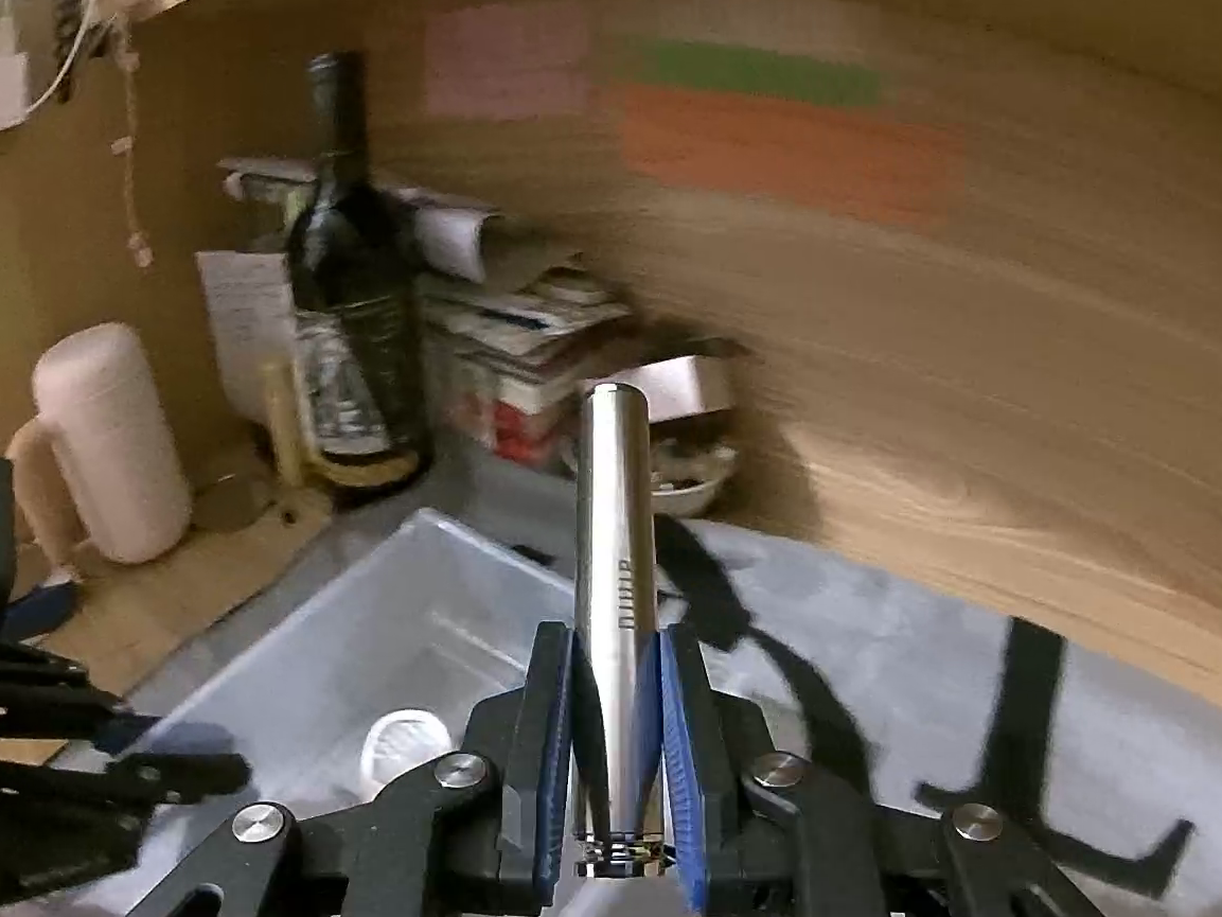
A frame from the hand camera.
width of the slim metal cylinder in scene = 15 millimetres
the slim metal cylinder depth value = 108 millimetres
